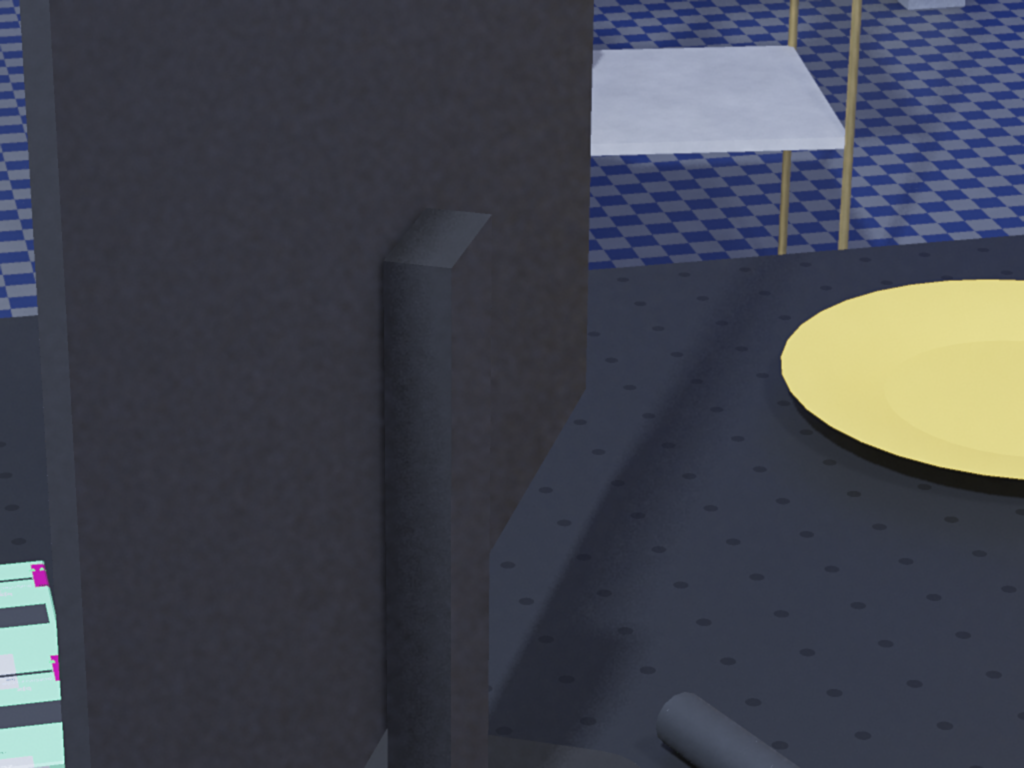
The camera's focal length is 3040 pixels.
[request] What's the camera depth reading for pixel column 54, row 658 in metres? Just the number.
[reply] 1.19
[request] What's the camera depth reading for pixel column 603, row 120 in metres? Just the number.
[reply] 3.24
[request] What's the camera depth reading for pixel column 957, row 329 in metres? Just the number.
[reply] 1.72
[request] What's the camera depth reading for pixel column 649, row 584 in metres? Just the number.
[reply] 1.45
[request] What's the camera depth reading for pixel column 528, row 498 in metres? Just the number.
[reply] 1.54
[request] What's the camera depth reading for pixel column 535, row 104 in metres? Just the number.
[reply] 1.28
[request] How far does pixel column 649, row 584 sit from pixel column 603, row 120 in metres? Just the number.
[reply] 1.82
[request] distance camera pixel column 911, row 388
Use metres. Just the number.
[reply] 1.65
